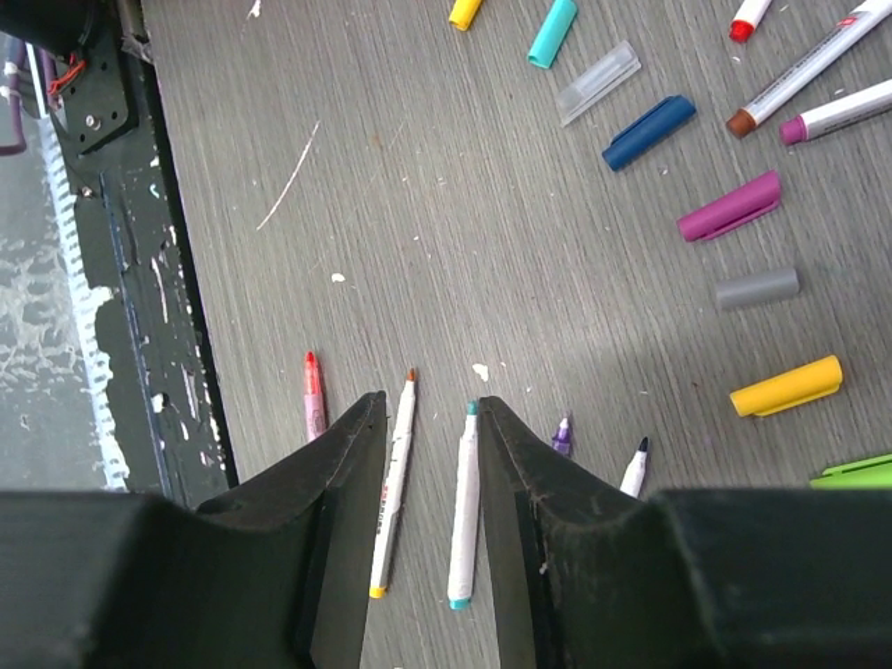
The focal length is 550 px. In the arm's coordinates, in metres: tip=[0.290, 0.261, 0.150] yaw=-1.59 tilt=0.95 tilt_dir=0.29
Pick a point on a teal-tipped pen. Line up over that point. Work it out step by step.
Teal-tipped pen: pixel (464, 502)
Going straight down, the gripper lands at: (542, 378)
Gap right in the picture ≈ -0.040 m
Gap up in the picture ≈ -0.066 m
Picture right, in the arm's axes = (cos(yaw), sin(yaw)) = (cos(-1.59), sin(-1.59)) = (-0.019, -1.000)
Picture up, in the arm's axes = (-sin(yaw), cos(yaw)) = (1.000, -0.019)
Move = gap right · picture right + gap up · picture up = -0.040 · (-0.019, -1.000) + (-0.066) · (1.000, -0.019) = (-0.065, 0.041) m
Goal = tip + move = (0.290, 0.261) + (-0.065, 0.041) = (0.225, 0.302) m
Distance to move = √((-0.065)² + 0.041²) = 0.077 m
Lined up before the move (within 0.02 m)? 0.077 ≥ 0.02, so no
